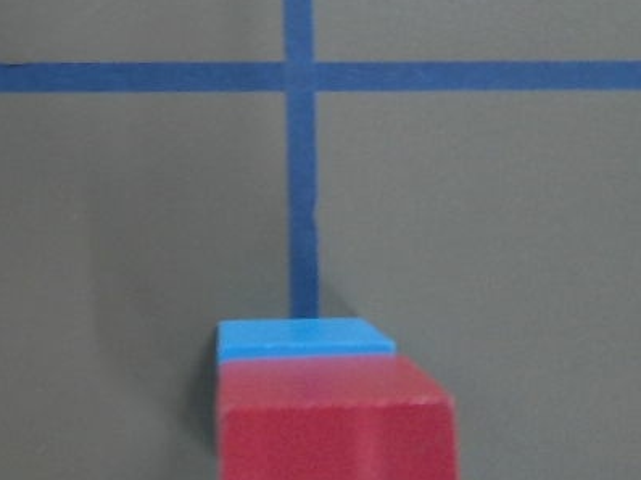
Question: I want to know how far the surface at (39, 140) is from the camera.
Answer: 24.0 cm.

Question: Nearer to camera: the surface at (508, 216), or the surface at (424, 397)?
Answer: The surface at (424, 397).

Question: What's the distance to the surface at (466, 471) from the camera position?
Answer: 26.4 cm.

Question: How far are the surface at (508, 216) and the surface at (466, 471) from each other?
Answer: 8.8 cm.

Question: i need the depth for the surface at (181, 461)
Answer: 25.1 cm.

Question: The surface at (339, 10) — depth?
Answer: 25.1 cm.

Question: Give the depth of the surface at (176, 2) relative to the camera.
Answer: 24.4 cm.

